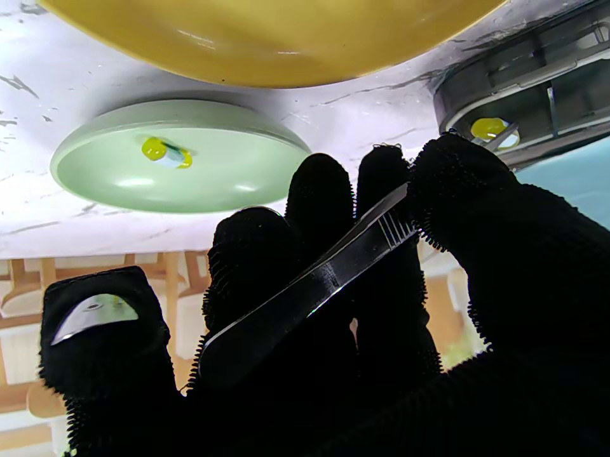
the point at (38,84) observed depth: 0.110 meters
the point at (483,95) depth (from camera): 0.114 meters
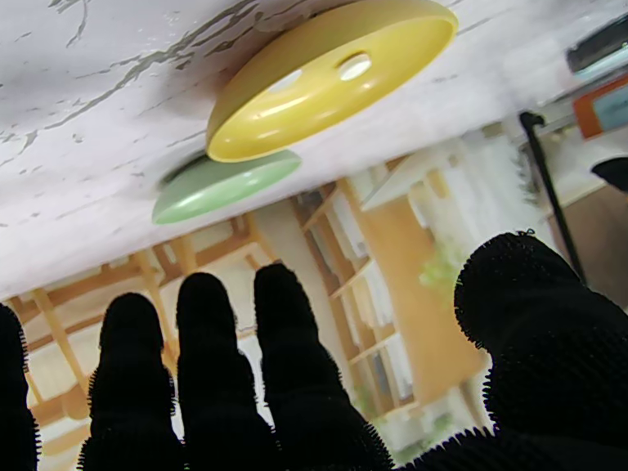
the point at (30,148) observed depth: 0.141 meters
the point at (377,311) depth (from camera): 0.744 meters
